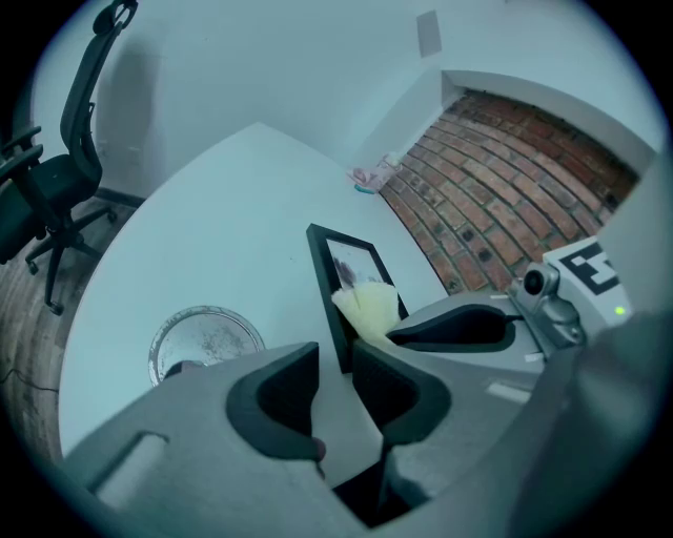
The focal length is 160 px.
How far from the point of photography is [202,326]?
71mm

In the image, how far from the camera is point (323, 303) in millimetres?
135

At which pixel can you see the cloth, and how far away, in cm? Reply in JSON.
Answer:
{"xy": [371, 308], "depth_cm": 11.9}

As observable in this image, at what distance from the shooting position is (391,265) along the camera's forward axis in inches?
10.75

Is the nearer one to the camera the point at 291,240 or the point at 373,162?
the point at 291,240

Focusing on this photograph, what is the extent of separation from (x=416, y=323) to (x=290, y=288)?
9.9 centimetres

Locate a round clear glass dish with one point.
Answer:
(204, 342)

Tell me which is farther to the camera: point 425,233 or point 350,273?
point 425,233

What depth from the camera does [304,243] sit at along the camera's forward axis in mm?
170

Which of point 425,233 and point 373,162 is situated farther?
point 373,162

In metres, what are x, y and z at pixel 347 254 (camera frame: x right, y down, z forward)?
(0.014, -0.015, 0.189)

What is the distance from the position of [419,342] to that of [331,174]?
18.44 inches

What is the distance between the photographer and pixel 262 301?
0.104 metres

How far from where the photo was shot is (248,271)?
11.1cm

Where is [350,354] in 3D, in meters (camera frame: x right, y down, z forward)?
(0.011, 0.066, 0.110)

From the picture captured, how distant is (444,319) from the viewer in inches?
3.78

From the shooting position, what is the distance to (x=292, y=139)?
485 mm

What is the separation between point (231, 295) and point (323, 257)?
0.087 metres

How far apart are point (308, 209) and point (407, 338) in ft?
0.660
